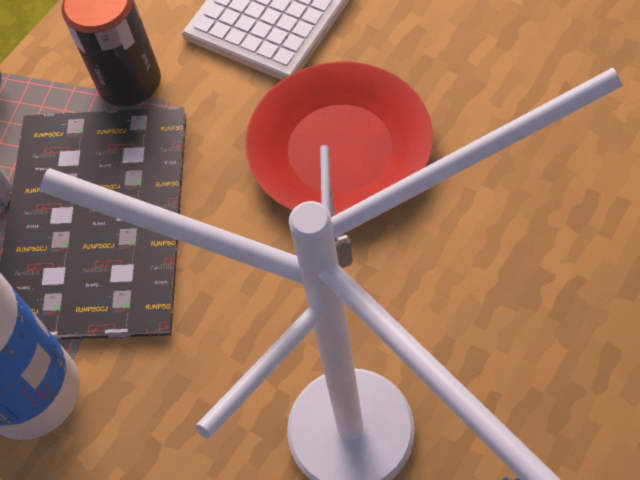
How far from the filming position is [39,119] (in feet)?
3.255

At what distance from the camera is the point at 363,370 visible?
84.1cm

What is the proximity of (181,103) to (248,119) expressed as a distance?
2.83 inches

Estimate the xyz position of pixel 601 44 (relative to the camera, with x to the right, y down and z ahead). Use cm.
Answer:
(27.8, -19.3, 99.1)

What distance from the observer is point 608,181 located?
0.919 m

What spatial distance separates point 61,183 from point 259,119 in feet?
1.368

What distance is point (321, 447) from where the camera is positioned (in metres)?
0.812

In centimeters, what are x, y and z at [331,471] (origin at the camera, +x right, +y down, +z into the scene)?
(0.9, 18.5, 80.2)

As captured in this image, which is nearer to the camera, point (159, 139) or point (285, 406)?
point (285, 406)

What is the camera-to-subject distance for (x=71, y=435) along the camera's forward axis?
84.9 cm

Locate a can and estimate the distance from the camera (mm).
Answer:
(114, 49), 924 mm

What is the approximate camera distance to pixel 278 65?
0.995 meters

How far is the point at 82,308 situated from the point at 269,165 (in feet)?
0.706

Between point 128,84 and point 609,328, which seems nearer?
point 609,328

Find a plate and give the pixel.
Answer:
(343, 118)

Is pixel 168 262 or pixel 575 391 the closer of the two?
pixel 575 391

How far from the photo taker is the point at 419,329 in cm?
86.7

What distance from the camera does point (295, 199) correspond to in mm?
919

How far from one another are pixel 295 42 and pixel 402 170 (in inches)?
7.19
